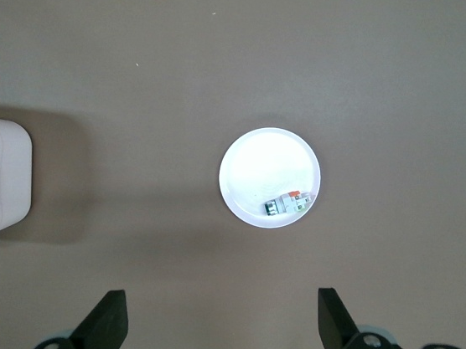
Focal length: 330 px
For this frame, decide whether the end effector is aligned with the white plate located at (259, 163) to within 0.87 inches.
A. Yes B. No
B
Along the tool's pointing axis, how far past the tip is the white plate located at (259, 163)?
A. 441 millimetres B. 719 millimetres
A
